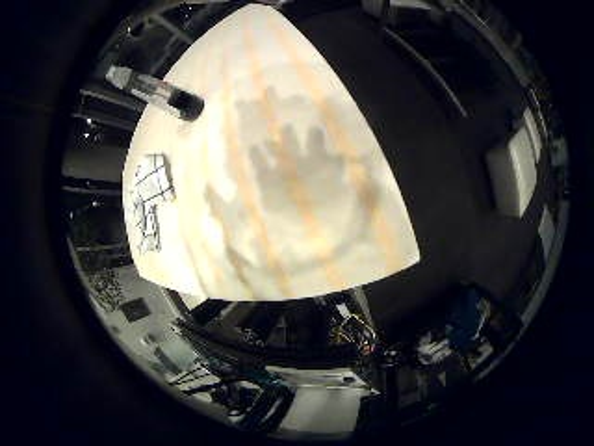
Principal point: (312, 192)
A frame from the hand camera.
greater camera distance (the spot at pixel (240,80), the spot at pixel (273,227)): The spot at pixel (240,80).
the spot at pixel (273,227) to the spot at pixel (320,108) dist: 5.9 inches.
farther target (the spot at pixel (223,125), the spot at pixel (320,108)): The spot at pixel (223,125).
depth order the spot at pixel (242,196) vs the spot at pixel (409,248) - farther: The spot at pixel (242,196).
distance from camera to the spot at pixel (290,287): 5.8 inches.
est. distance the spot at pixel (409,248) to the spot at pixel (290,287): 5.8 inches.
